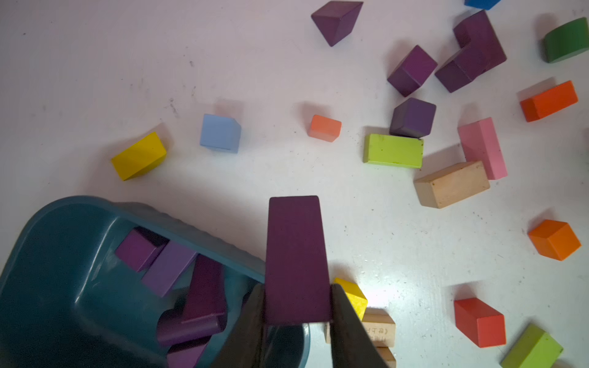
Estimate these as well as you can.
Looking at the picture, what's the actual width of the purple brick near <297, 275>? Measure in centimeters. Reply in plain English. The purple brick near <297, 275> measures 3 centimeters across.
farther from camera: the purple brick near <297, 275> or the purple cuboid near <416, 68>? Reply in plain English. Between the purple brick near <297, 275> and the purple cuboid near <416, 68>, the one lying at greater depth is the purple cuboid.
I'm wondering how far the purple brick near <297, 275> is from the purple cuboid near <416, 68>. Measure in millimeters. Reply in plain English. Between the purple cuboid near <416, 68> and the purple brick near <297, 275>, the distance is 225 millimeters.
